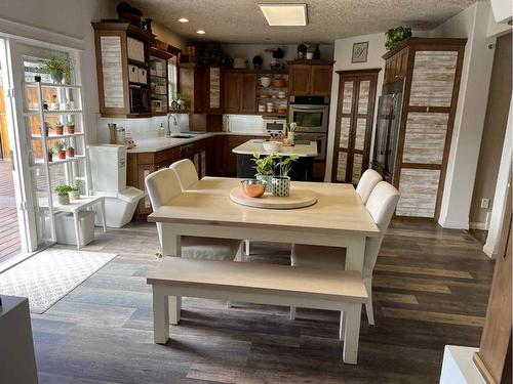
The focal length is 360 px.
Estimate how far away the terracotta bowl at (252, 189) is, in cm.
255.5
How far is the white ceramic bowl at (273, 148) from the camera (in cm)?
447.9
